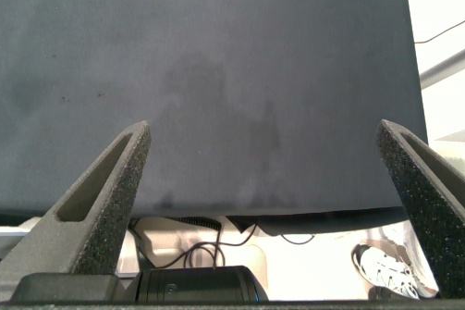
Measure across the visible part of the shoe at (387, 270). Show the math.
Physical span: about 11.3 cm
Opposite edges: (378, 286), (394, 259)
Span in pixels = sqrt((394 - 378)^2 + (286 - 259)^2) = 31 px
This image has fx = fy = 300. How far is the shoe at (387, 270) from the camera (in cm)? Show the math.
Depth = focal length * physical span / span in pixels = 300 * 11.3 / 31 = 109.4 cm
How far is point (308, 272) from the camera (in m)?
1.082
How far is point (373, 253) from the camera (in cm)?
110.1
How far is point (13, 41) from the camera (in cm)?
28.7
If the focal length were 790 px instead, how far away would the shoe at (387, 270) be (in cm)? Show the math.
Depth = focal length * physical span / span in pixels = 790 * 11.3 / 31 = 288.0 cm
